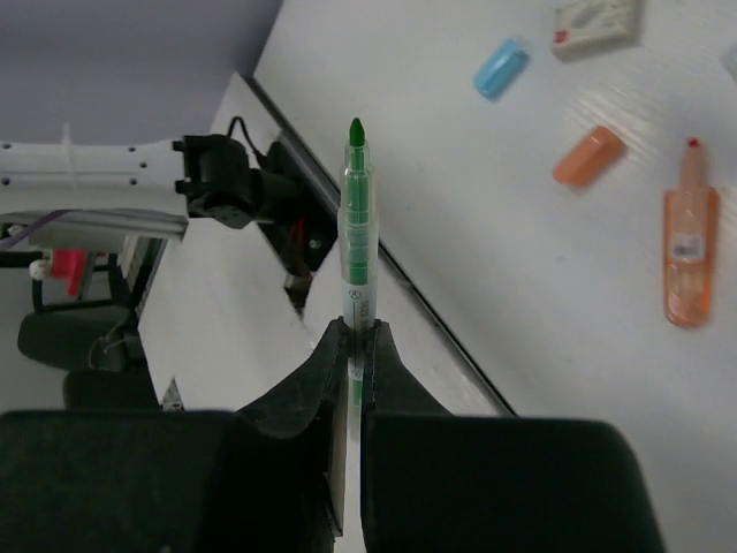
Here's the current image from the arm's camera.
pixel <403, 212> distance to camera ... 44.7 cm
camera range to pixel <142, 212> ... 77.7 cm
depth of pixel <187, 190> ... 44.3 cm
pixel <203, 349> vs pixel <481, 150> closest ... pixel <481, 150>
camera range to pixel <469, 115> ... 39.7 cm
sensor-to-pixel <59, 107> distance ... 62.7 cm
